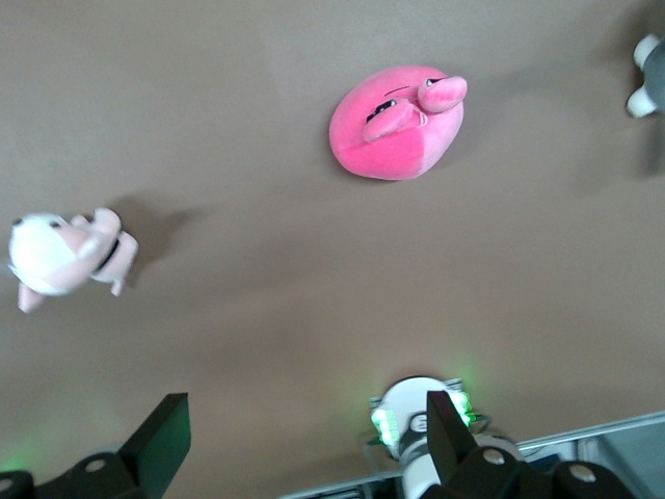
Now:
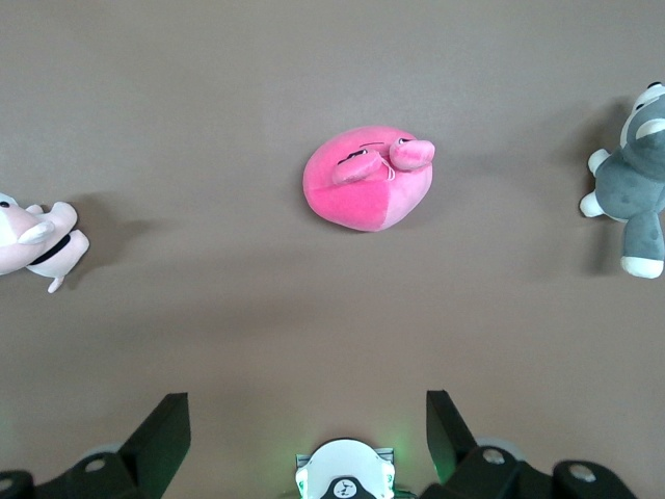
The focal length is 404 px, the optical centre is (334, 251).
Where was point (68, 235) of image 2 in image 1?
[117, 240]
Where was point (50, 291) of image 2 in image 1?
[115, 293]
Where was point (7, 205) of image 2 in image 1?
[58, 225]
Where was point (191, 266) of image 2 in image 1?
[237, 245]
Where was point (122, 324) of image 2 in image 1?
[186, 311]
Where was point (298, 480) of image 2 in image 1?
[374, 420]
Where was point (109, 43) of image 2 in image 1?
[104, 36]
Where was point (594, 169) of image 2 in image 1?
[642, 62]
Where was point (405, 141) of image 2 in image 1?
[434, 82]
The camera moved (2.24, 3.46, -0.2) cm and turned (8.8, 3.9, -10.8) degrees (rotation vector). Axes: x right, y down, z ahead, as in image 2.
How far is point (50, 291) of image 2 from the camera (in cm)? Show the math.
Same point in image 1: (115, 293)
Lens distortion: small
Corrected for the turn = (115, 293) rotated by (-8.8, -3.9, 10.8) degrees = (63, 312)
Disparity in y = 312 − 291 = 21 px
Pixels from centre = 312 − 251 = 61 px
Depth = (focal length × move down − pixels from centre × move ahead) / disparity = (404 × 3.46 − 61 × (-0.2)) / 21 = (1397.84 − (-12.2)) / 21 = 1410.04 / 21 = 67.1 cm
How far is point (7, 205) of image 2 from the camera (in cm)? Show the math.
Same point in image 1: (58, 225)
Lens distortion: small
Corrected for the turn = (58, 225) rotated by (-8.8, -3.9, 10.8) degrees = (23, 231)
Disparity in y = 231 − 205 = 26 px
Pixels from centre = 231 − 251 = -20 px
Depth = (focal length × move down − pixels from centre × move ahead) / disparity = (404 × 3.46 − (-20) × (-0.2)) / 26 = (1397.84 − 4) / 26 = 1393.84 / 26 = 53.6 cm
